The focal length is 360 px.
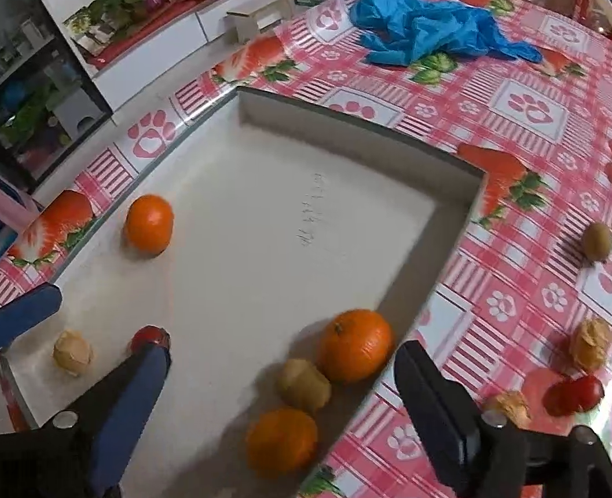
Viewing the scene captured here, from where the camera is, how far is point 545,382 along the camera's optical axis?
0.518 feet

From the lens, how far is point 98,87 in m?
1.153

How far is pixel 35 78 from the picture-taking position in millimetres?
960

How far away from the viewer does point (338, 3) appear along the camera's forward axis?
0.347m

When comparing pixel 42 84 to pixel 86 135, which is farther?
pixel 86 135

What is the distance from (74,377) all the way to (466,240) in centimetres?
27.9

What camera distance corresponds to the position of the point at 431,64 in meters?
0.312

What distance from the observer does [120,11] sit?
1.143 meters

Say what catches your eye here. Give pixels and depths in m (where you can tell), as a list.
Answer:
- kiwi (303,384): 0.159 m
- red tomato (575,394)
- walnut (73,352): 0.185 m
- shallow white tray (264,229): 0.235 m

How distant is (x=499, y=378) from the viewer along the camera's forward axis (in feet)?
0.545

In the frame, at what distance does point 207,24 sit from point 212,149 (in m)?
1.488

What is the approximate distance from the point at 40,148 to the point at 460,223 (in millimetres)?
1517

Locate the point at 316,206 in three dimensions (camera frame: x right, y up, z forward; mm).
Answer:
(7, 29, 237)

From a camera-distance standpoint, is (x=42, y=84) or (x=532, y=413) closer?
(x=532, y=413)

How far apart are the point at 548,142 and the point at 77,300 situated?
1.313 feet

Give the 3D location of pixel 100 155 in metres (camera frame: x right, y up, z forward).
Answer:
(-0.168, 0.078, 0.252)

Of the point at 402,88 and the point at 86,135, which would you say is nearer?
the point at 402,88

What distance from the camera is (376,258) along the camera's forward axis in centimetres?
21.2
